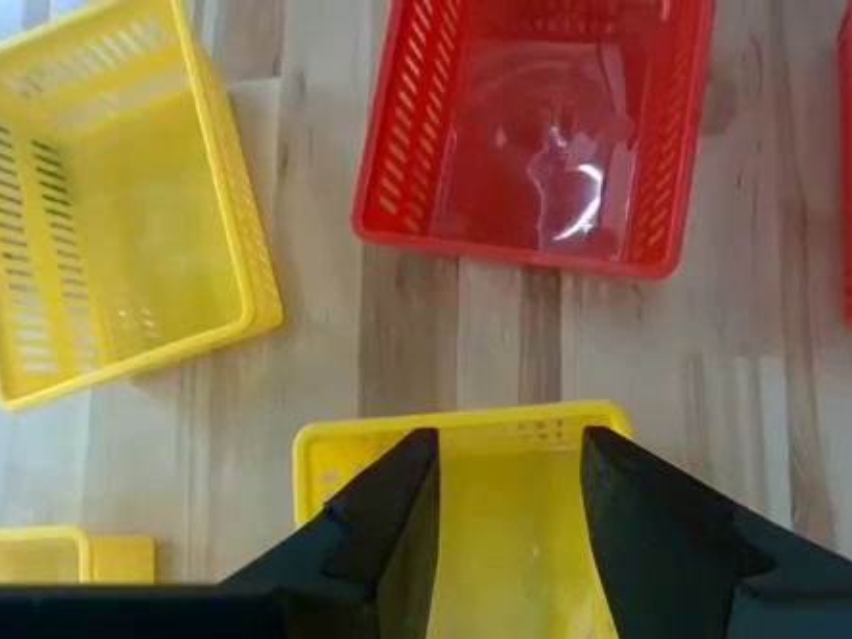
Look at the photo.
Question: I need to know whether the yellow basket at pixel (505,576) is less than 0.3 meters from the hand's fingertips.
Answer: Yep

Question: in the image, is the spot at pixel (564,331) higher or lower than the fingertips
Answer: Higher

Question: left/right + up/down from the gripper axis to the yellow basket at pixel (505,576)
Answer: Right by 0.008 meters, then down by 0.118 meters

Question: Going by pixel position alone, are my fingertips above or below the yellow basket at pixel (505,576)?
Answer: Above

